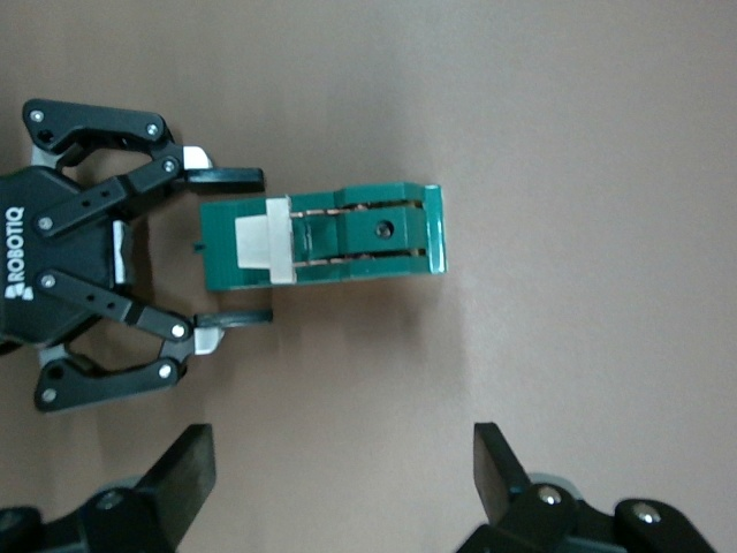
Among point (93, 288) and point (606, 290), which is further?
point (606, 290)

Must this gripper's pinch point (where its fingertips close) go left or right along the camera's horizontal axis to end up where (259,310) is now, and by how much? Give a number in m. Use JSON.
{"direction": "left", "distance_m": 0.045}

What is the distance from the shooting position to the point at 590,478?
0.803 feet

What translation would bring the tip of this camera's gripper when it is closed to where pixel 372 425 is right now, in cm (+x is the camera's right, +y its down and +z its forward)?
(1.1, 2.2, 8.4)

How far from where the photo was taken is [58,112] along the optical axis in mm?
200

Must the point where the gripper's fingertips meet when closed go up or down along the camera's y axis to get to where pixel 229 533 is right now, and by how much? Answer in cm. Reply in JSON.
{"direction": "down", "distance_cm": 8.7}

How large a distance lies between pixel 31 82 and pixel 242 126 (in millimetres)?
122

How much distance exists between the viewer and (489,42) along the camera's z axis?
236mm

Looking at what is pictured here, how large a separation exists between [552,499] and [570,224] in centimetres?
17.1

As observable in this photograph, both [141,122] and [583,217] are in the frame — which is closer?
[141,122]

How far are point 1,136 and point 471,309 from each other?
0.918 ft

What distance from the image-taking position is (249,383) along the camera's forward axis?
0.820 feet

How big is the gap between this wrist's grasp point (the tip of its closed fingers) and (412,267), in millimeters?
80

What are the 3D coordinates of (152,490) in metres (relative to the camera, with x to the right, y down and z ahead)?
(-0.056, 0.054, 0.113)

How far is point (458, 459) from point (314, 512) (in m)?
0.087

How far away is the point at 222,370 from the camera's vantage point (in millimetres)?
250

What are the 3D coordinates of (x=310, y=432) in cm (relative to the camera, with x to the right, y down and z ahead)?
(-3.4, 8.7, 25.0)

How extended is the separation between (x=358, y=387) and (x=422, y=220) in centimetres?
10.1

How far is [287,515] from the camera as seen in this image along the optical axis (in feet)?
0.828

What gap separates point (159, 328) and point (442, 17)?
215 millimetres

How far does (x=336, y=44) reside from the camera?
0.786 ft

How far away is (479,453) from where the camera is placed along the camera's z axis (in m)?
0.139

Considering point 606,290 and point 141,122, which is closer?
point 141,122

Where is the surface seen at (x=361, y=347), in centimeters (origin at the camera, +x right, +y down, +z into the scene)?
(-0.6, 3.8, 24.7)

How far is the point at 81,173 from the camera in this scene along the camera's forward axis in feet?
0.812
